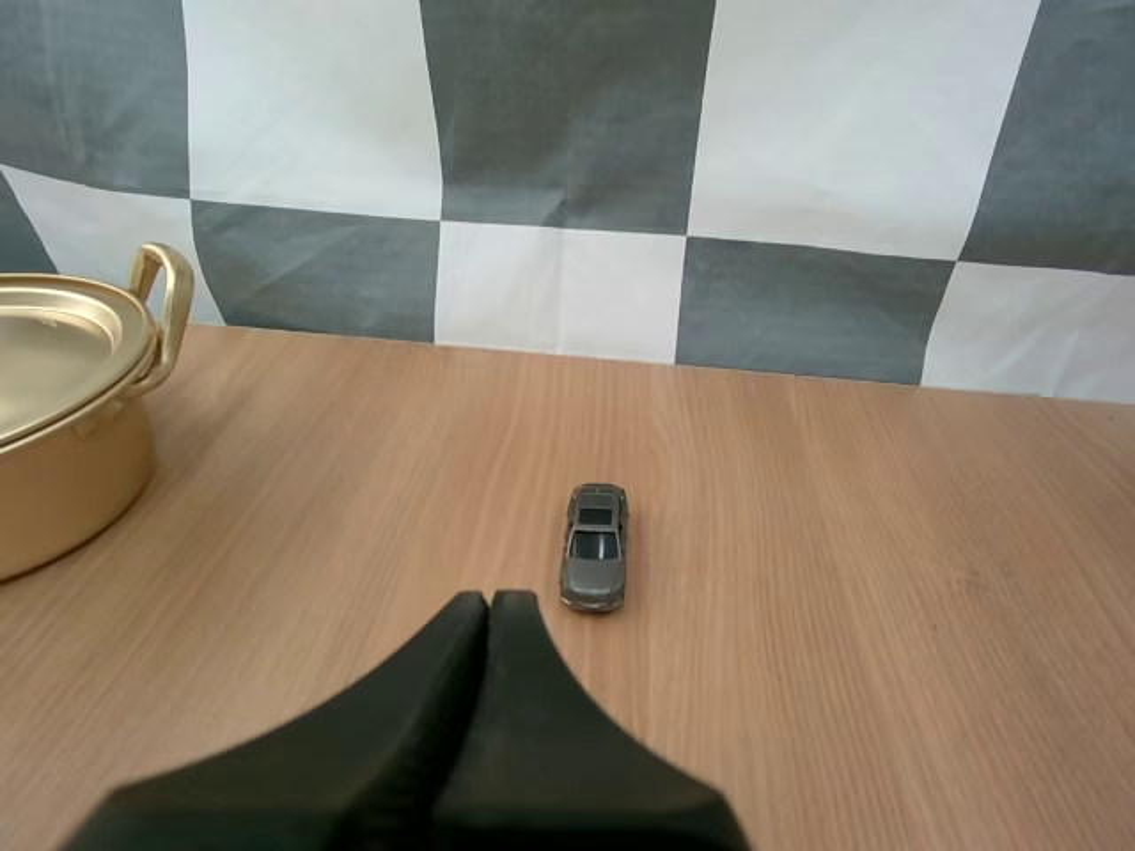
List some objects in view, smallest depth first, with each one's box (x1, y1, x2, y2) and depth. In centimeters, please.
- gray toy car: [560, 484, 630, 612]; 27.2 cm
- gold metal pot: [0, 245, 193, 580]; 29.6 cm
- checkered cloth: [0, 0, 1135, 401]; 37.9 cm

